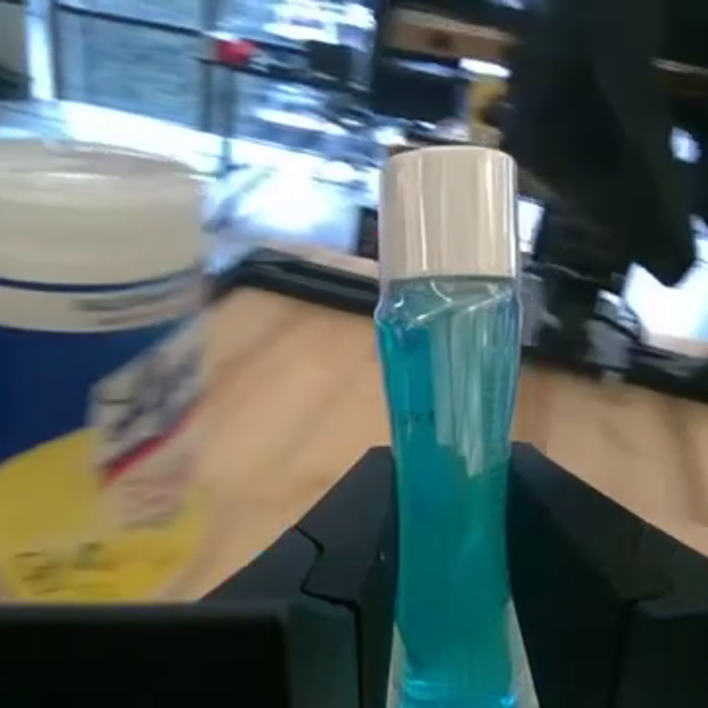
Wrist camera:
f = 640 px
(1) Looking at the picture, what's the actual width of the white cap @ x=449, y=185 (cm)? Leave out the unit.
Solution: 2.1
